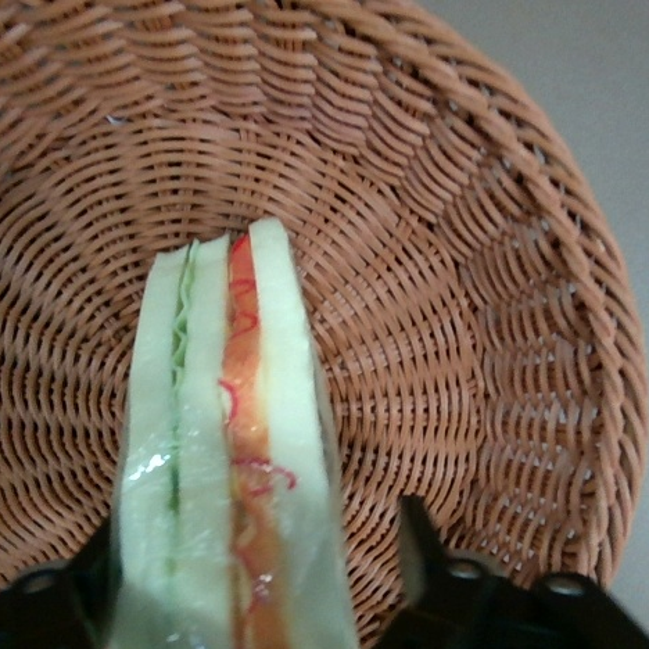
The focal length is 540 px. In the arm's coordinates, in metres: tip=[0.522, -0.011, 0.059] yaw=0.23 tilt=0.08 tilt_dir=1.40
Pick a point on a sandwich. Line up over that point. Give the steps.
Sandwich: at (236, 459)
Going straight down, the gripper lands at: (303, 512)
Offset right in the picture ≈ -0.014 m
Offset up in the picture ≈ 0.027 m
Picture right, in the arm's axes = (cos(yaw), sin(yaw)) = (cos(0.23), sin(0.23)) = (0.974, 0.228)
Picture up, in the arm's axes = (-sin(yaw), cos(yaw)) = (-0.228, 0.974)
Move = offset right × picture right + offset up × picture up = -0.014 × (0.974, 0.228) + 0.027 × (-0.228, 0.974) = (-0.020, 0.023) m
Target = tip + move = (0.522, -0.011) + (-0.020, 0.023) = (0.502, 0.012) m
Distance to move = √((-0.020)² + 0.023²) = 0.030 m
Already lined up (within 0.02 m)? 0.030 ≥ 0.02, so no
